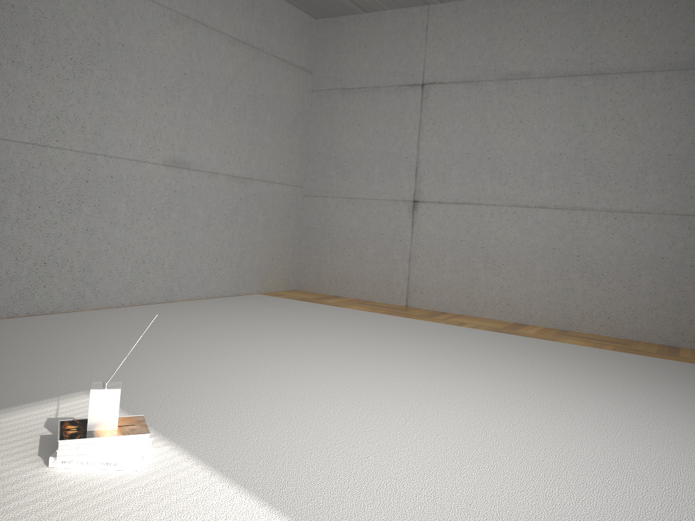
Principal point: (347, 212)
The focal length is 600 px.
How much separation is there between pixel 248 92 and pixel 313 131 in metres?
1.11

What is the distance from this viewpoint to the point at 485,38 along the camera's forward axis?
592 cm

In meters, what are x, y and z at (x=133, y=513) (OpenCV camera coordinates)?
(-0.56, 0.79, 1.58)

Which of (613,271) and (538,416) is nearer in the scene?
(538,416)

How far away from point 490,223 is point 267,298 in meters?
2.32

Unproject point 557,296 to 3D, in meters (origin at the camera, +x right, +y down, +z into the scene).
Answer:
(1.91, 0.76, 5.44)

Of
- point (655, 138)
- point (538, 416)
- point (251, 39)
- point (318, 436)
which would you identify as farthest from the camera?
point (251, 39)

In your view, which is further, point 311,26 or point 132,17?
point 311,26

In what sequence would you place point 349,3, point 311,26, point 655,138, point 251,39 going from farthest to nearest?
point 311,26
point 349,3
point 251,39
point 655,138

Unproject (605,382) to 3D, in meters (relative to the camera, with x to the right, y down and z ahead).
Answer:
(1.49, 0.99, 3.47)

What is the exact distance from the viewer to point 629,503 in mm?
1878

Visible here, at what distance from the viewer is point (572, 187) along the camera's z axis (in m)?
5.43

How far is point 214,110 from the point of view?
560 centimetres

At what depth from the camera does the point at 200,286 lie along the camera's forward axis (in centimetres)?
558

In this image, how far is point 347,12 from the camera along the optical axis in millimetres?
6659

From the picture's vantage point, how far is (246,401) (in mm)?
2613

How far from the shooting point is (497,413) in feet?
8.91

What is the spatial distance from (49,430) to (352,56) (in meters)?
5.33

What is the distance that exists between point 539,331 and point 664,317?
101 centimetres

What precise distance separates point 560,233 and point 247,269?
307 centimetres

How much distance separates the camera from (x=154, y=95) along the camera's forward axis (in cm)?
499

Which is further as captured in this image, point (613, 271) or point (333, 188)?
point (333, 188)

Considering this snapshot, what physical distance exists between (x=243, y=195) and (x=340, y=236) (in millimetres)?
1221
